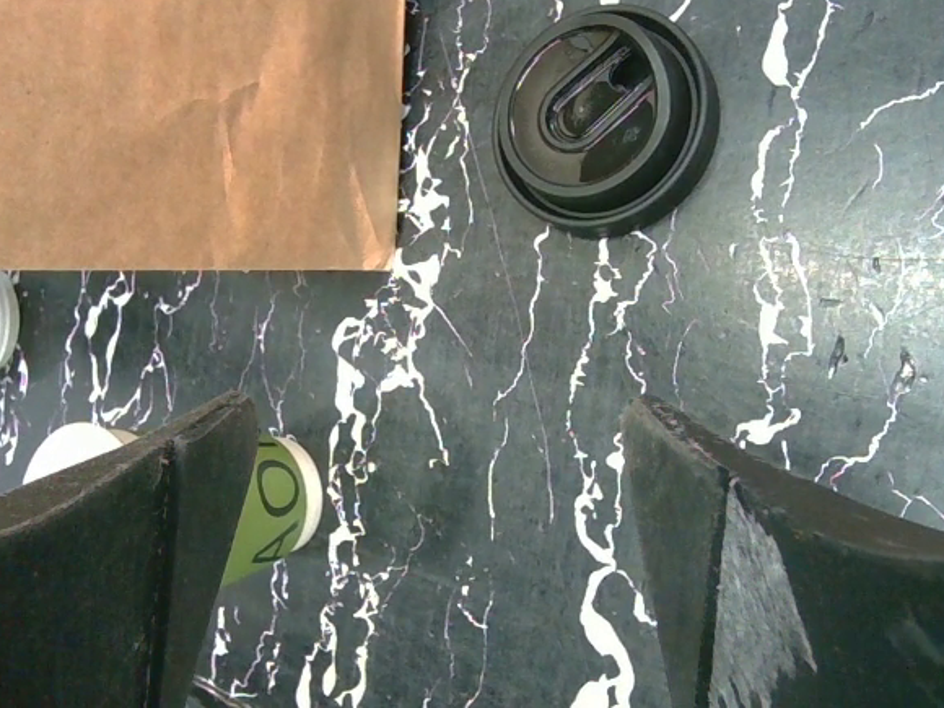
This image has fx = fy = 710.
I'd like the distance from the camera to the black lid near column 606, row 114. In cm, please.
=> 26.2 centimetres
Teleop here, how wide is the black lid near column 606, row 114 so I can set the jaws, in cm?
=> 8.6 centimetres
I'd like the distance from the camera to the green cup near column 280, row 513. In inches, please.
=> 13.1 inches
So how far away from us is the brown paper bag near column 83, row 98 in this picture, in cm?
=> 20.6 centimetres
